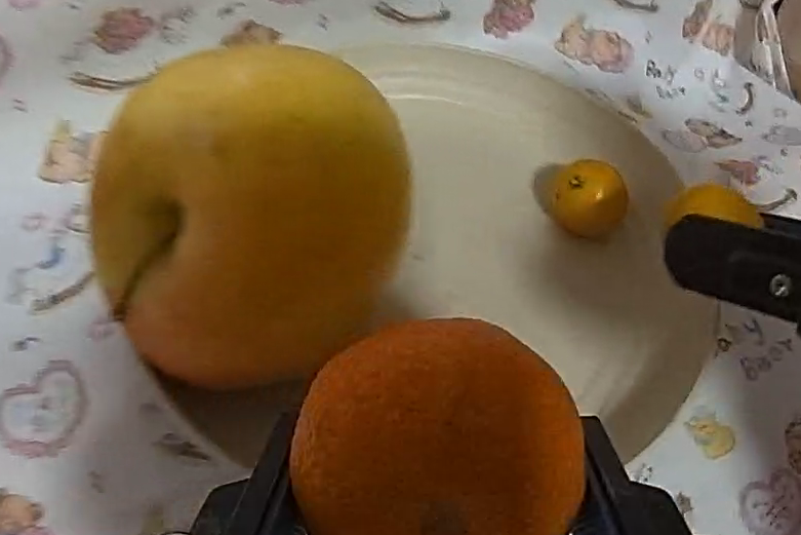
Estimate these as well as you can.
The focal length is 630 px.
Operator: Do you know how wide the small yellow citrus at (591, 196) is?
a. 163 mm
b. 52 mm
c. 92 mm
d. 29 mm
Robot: d. 29 mm
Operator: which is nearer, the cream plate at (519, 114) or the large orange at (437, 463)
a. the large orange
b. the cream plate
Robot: a. the large orange
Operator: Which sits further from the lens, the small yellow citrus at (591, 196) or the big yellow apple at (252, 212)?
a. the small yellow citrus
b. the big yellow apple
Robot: a. the small yellow citrus
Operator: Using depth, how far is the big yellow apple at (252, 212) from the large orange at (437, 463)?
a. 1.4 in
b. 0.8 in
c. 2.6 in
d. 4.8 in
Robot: c. 2.6 in
